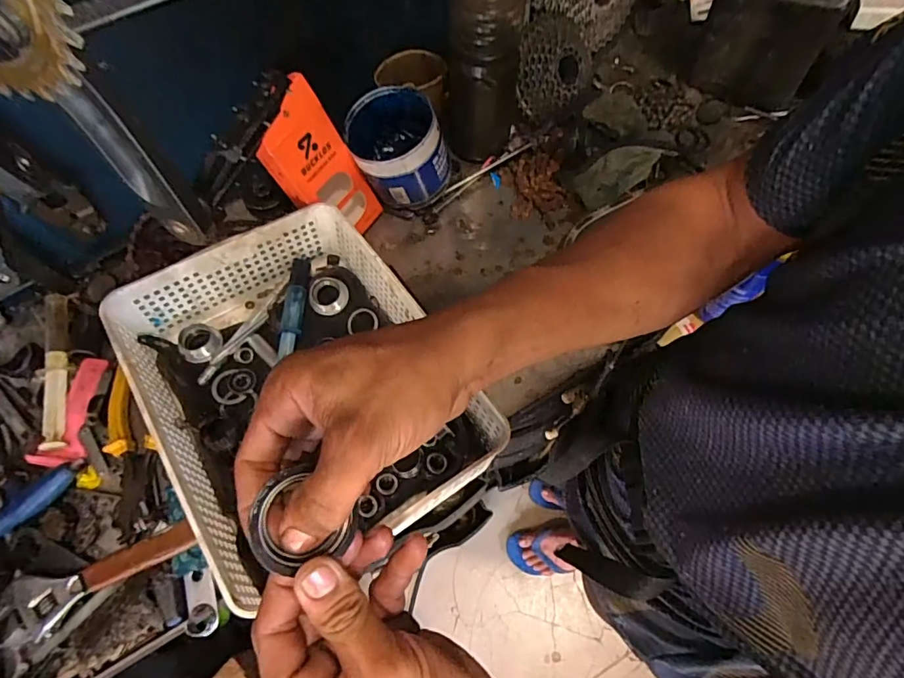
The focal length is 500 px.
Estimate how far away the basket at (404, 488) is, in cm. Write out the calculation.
Endpoints: (257, 226), (400, 533)
True size ≈ 32.1 cm
Apparent size = √((400 - 257)² + (533 - 226)²) = 339 px
Depth = focal length × true size / apparent size = 500 × 32.1 / 339 = 47.3 cm
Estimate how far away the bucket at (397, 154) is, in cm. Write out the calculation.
Endpoints: (371, 90), (428, 203)
True size ≈ 14.7 cm
Apparent size = √((428 - 371)² + (203 - 90)²) = 127 px
Depth = focal length × true size / apparent size = 500 × 14.7 / 127 = 57.9 cm
